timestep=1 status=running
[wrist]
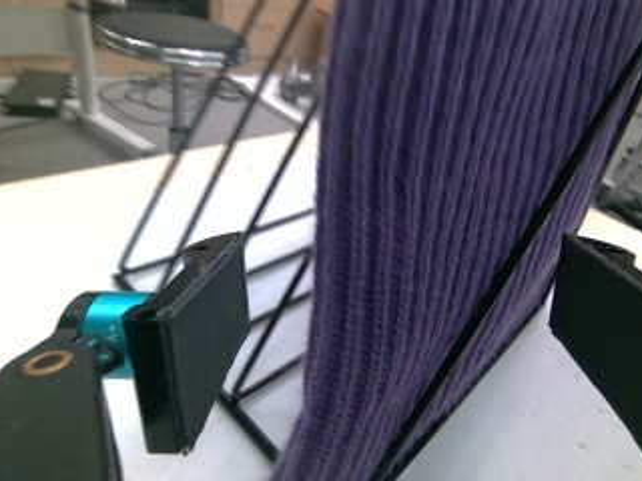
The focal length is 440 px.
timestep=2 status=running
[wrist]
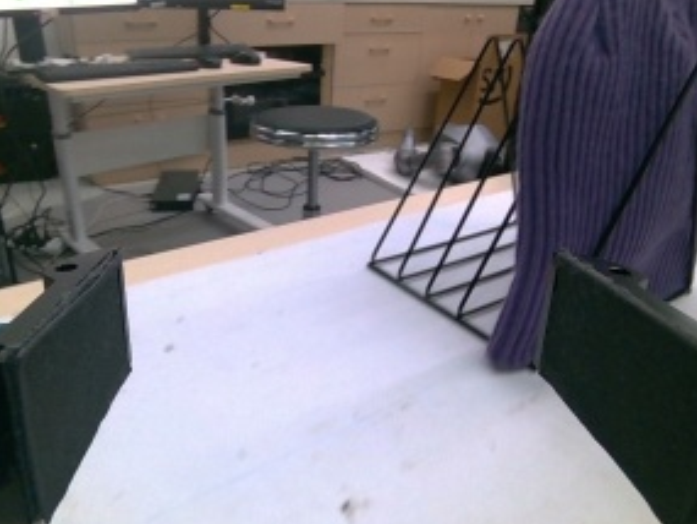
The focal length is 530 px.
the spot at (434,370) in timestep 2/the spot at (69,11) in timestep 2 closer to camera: The spot at (434,370) in timestep 2
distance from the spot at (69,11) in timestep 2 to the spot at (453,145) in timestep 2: 167 cm
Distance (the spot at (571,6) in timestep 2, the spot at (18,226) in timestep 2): 205 cm
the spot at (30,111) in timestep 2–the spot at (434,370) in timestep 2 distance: 252 cm
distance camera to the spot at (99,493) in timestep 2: 23 cm
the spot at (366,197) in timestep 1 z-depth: 9 cm
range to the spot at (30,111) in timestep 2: 222 cm
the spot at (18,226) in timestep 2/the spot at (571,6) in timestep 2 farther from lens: The spot at (18,226) in timestep 2
